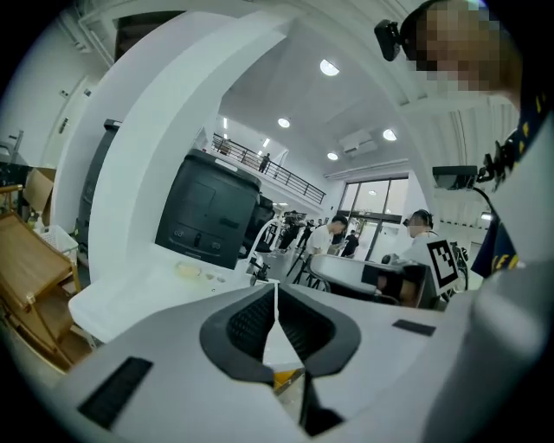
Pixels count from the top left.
Along the camera's viewing axis, the surface at (164, 180) is 0.42 metres out.
The camera sees the surface at (218, 150) at a depth of 4.59 metres.
The camera depth at the surface at (220, 119) is 4.46 metres.
